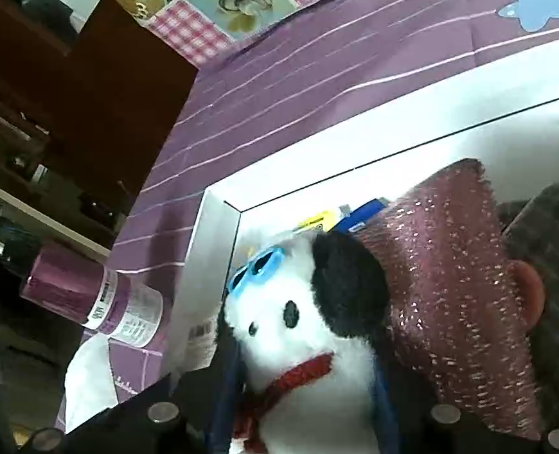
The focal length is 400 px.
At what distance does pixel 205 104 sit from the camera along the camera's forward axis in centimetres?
54.6

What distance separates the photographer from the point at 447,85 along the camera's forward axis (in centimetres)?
18.5

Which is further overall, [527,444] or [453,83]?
[453,83]

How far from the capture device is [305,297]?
0.334 feet

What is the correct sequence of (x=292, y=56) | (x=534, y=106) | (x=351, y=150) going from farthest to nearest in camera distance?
(x=292, y=56) > (x=351, y=150) > (x=534, y=106)

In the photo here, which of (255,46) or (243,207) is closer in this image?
(243,207)

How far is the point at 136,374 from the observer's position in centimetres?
33.1

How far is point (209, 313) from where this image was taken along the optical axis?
0.894ft

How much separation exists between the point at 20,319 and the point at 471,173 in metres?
3.19

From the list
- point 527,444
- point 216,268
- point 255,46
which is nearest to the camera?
point 527,444

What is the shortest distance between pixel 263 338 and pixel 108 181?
1.34 m

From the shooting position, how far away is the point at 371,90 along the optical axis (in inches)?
11.37

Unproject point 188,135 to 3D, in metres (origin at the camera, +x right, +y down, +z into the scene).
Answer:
(-0.127, -0.127, 0.530)

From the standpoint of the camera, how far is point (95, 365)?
1.253 feet

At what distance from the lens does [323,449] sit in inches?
3.56

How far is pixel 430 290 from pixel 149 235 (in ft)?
1.31

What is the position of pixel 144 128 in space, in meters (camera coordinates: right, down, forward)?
(-0.327, -0.237, 0.896)

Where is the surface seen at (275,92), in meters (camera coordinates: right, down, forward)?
(-0.005, -0.143, 0.403)

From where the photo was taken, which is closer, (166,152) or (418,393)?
(418,393)

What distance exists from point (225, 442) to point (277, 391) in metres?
0.02

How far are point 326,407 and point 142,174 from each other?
1.15 meters

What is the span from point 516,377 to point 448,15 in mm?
293

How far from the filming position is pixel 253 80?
1.526 feet
